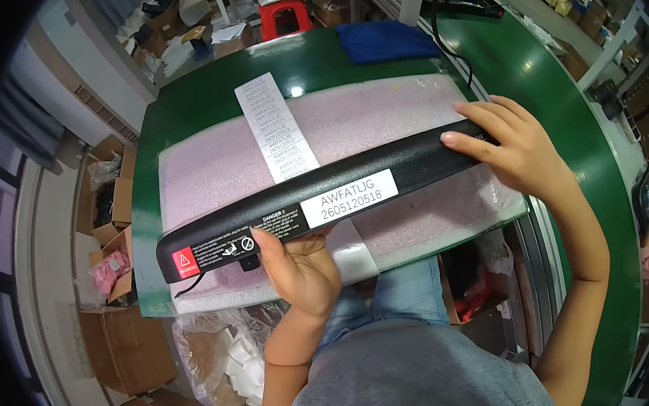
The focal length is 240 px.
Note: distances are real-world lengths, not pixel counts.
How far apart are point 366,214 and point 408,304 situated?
31.4 cm

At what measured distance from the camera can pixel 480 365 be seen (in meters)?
0.160

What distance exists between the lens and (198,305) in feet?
1.104

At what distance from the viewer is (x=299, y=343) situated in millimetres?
226

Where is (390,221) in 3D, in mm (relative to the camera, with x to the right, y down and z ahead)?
(95, 27, 331)

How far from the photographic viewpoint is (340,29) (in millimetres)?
484

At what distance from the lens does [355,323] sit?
0.466 m

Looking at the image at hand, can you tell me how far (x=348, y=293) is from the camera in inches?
21.48

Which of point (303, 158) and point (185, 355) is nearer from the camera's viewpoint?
point (303, 158)

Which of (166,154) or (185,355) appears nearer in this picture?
(166,154)

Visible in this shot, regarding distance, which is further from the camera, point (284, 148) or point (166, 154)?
point (166, 154)

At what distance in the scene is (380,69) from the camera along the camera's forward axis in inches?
17.65

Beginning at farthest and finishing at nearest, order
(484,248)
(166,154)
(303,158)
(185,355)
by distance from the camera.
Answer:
(484,248) > (185,355) > (166,154) > (303,158)

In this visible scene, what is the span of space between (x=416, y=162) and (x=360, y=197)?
0.171 feet

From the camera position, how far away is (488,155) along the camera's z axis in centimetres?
15.5

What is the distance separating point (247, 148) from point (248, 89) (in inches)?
4.53

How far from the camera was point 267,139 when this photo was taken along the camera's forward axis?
38.7 cm

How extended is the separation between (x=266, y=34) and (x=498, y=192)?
69.25 inches

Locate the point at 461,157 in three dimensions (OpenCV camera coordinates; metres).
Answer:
(0.111, -0.038, 0.168)

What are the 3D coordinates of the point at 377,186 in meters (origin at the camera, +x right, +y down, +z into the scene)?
(0.039, -0.012, 0.171)

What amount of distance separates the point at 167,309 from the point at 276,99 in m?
0.442

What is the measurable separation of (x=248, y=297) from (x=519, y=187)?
377 mm

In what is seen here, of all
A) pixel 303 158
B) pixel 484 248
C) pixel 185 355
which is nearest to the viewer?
pixel 303 158
